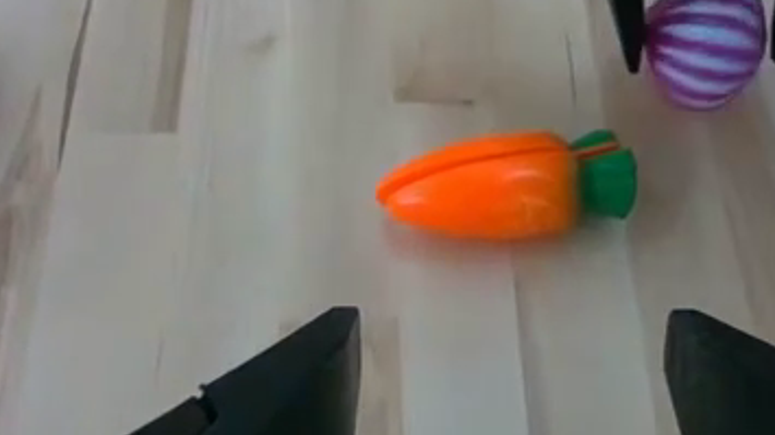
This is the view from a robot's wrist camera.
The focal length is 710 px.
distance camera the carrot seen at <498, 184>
Roughly 0.246 m.
